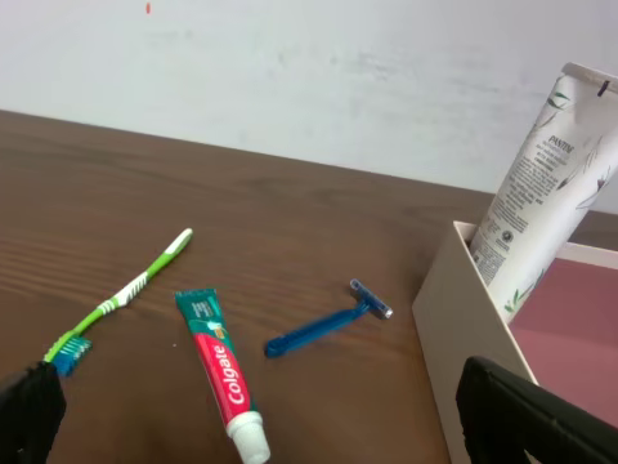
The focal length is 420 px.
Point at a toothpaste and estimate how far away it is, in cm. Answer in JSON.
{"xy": [197, 302], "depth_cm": 32.4}
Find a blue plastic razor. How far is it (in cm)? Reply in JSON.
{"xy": [300, 337], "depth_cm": 31.6}
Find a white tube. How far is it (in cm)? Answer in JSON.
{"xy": [600, 110], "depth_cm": 22.9}
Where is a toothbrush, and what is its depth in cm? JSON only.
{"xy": [71, 347], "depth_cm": 27.7}
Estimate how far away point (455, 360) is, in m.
0.273
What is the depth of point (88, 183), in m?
0.474
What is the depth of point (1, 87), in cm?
59.7
